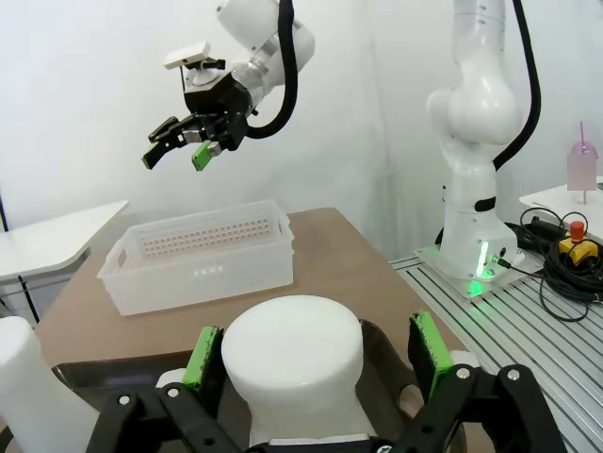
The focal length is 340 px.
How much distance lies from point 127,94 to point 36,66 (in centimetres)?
50.4

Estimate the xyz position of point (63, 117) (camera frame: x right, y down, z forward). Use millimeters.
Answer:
(-1000, -477, 1135)

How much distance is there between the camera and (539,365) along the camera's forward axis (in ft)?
1.349

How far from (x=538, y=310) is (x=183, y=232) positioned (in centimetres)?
70.3

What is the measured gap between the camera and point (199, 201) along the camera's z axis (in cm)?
139.0

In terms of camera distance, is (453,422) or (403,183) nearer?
(453,422)

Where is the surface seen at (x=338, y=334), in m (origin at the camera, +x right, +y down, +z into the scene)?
(0.013, 0.035, 0.113)

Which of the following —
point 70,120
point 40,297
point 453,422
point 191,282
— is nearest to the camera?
point 453,422

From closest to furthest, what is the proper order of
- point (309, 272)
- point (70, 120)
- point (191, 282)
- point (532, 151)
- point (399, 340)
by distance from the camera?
point (399, 340) < point (191, 282) < point (309, 272) < point (70, 120) < point (532, 151)

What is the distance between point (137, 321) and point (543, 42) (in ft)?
6.437

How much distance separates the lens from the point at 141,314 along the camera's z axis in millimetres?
453

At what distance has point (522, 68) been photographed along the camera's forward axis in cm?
129.7

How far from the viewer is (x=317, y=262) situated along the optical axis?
0.543 metres

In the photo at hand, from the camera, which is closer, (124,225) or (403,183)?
(124,225)

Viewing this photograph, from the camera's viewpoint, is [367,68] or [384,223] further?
[384,223]

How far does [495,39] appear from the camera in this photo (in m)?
0.489

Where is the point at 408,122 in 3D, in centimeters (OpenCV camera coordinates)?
(47.6, -48.2, 141.4)

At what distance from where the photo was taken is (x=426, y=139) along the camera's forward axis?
1.445 meters

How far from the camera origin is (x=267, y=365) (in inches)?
4.00

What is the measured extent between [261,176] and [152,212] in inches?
19.40

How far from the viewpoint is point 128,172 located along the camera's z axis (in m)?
1.277

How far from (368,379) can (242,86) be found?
1.425 feet

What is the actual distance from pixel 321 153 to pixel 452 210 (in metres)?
0.872
